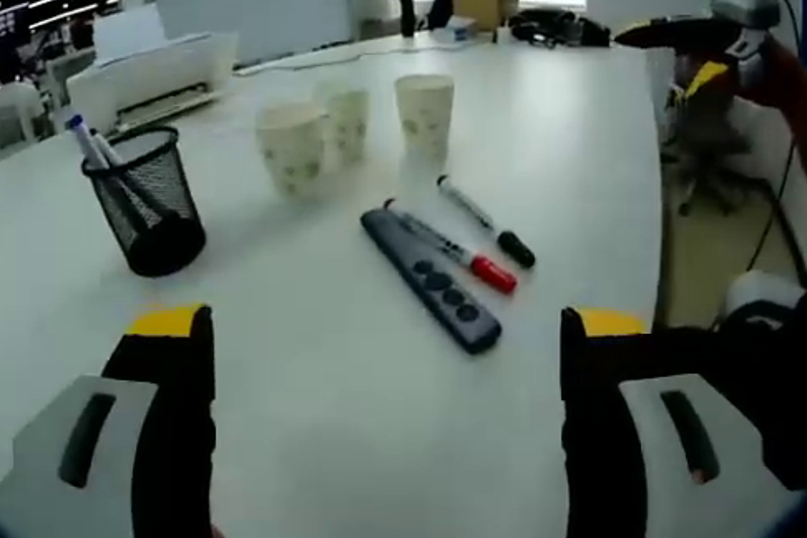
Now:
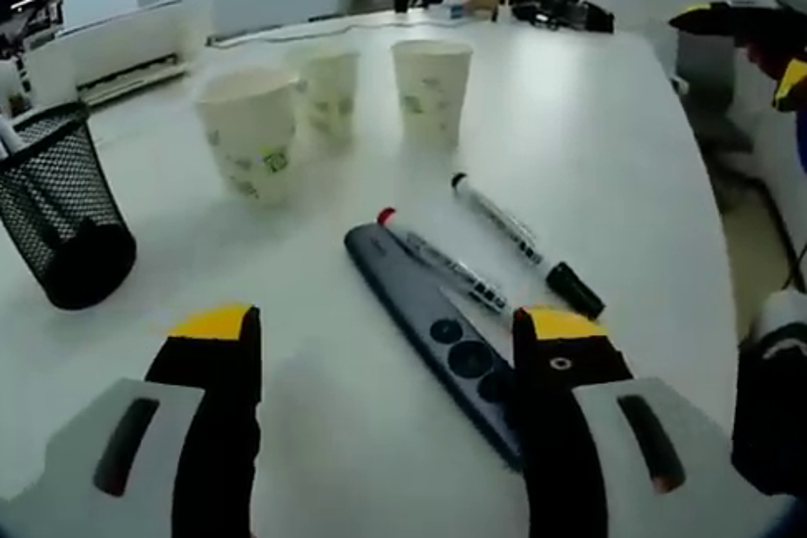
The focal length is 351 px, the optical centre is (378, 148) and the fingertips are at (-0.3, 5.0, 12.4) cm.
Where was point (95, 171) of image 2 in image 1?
[180, 178]
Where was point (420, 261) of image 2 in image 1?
[412, 231]
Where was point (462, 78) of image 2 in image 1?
[447, 107]
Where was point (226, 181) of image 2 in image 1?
[276, 183]
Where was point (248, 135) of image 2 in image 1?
[292, 151]
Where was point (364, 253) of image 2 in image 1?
[375, 227]
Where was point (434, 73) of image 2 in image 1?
[425, 104]
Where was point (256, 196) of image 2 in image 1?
[296, 193]
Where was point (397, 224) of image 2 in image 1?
[396, 208]
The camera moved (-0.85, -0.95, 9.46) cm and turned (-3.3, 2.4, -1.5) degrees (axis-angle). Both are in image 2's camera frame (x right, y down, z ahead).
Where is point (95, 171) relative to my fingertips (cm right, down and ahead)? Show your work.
Same point in image 1: (180, 178)
Lens distortion: too large to triangulate
Estimated depth ≈ 15.0 cm
Right of the camera ≈ -16.1 cm
Down from the camera ≈ 1.3 cm
Offset = (right, down, depth) − fingertips = (-16.1, 1.3, 15.0) − (-0.3, 5.0, 12.4) = (-15.8, -3.7, 2.6) cm
Between the fingers? no
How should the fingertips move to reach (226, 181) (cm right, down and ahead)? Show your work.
Same point in image 1: (276, 183)
Lens distortion: too large to triangulate
Estimated depth ≈ 21.5 cm
Right of the camera ≈ -10.0 cm
Down from the camera ≈ 2.2 cm
Offset = (right, down, depth) − fingertips = (-10.0, 2.2, 21.5) − (-0.3, 5.0, 12.4) = (-9.7, -2.8, 9.1) cm
Between the fingers? no
